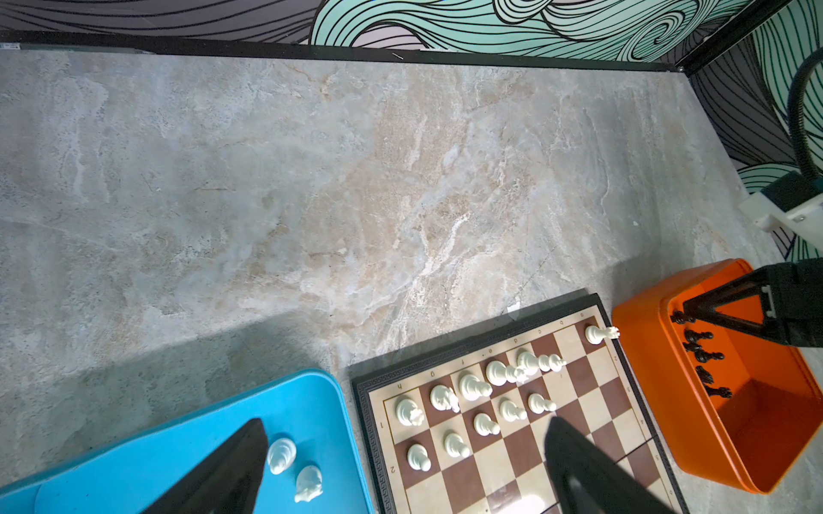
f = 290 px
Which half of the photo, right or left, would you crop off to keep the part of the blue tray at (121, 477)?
right
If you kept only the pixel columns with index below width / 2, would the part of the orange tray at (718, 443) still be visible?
no
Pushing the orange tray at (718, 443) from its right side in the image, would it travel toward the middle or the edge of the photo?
the middle
